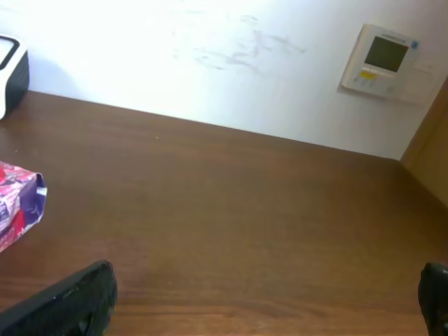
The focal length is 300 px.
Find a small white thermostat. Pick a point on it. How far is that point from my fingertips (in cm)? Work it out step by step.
Where the fingertips would meet: pixel (263, 278), depth: about 9.5 cm
Small white thermostat: pixel (384, 68), depth: about 63.7 cm
Forward = object depth - fingertip depth = 63.7 - 9.5 = 54.2 cm
Right of the fingertips: about 25.3 cm
Down from the fingertips: about -24.3 cm
Distance = sqrt(forward^2 + right^2 + down^2) = sqrt(54.2^2 + 25.3^2 + (-24.3)^2) = 64.6 cm
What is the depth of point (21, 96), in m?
0.488
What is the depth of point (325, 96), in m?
0.647
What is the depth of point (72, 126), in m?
0.467
